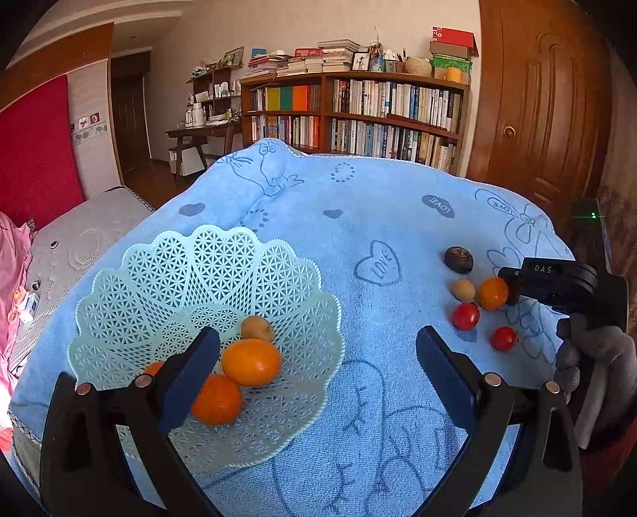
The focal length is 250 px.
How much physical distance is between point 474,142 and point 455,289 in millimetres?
1296

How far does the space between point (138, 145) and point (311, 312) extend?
5.86 meters

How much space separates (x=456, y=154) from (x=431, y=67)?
49.1 cm

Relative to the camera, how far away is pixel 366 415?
153 mm

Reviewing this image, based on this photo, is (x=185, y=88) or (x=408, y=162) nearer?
(x=408, y=162)

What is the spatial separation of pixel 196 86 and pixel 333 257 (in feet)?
9.71

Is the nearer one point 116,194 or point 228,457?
point 228,457

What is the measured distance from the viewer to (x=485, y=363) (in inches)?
7.10

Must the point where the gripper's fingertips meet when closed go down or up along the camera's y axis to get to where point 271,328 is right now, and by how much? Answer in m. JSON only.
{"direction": "down", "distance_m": 0.021}

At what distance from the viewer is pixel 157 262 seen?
0.21 meters

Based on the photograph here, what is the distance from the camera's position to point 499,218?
39.8cm

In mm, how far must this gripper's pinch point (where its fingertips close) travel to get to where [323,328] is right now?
48

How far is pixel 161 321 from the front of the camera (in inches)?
7.76

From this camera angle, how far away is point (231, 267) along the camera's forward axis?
23.9 cm

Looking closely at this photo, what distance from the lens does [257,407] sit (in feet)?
0.49

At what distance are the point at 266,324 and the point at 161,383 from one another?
0.13 meters

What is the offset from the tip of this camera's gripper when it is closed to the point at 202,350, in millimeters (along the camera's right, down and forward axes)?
(-48, 3, -40)

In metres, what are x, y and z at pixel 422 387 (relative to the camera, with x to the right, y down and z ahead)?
(0.088, 0.105, 0.169)

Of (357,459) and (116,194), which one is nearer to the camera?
(357,459)

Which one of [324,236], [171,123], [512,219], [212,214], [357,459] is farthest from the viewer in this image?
[171,123]

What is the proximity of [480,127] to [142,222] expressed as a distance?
1.51 meters

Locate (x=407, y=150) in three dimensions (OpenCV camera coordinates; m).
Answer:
(0.503, -0.607, 1.182)

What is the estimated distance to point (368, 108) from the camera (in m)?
1.19

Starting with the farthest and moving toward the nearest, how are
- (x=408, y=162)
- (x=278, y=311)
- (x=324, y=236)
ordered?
(x=408, y=162), (x=324, y=236), (x=278, y=311)

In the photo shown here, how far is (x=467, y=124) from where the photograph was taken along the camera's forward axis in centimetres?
93.2

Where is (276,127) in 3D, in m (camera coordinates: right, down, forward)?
(-0.295, -1.009, 1.647)

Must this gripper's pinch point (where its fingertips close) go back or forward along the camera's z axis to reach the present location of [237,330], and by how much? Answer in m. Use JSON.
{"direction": "forward", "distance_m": 0.077}
